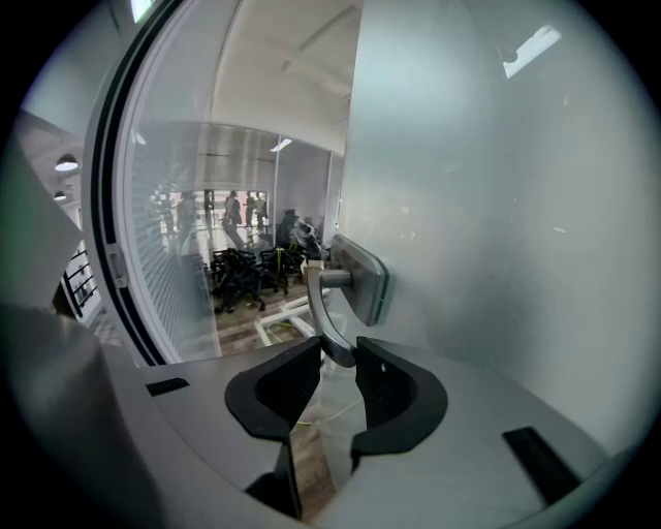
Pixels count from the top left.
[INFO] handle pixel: x=318, y=309
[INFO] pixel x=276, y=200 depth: 241cm
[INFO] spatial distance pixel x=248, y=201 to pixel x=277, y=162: 80cm
